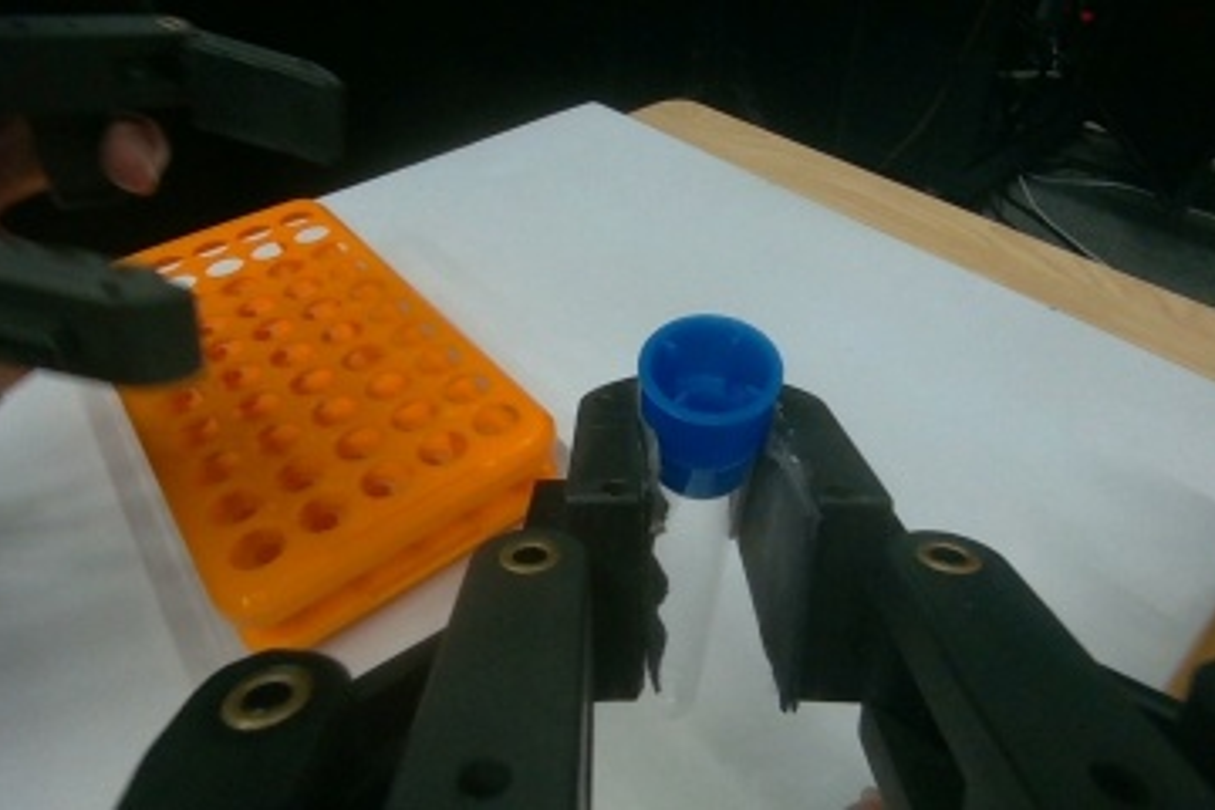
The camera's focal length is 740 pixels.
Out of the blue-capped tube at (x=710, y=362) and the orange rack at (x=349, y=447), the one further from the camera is the orange rack.
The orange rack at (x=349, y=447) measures 122 mm across.
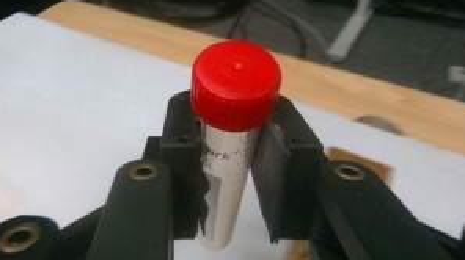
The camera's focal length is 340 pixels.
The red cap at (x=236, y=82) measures 18 mm across.
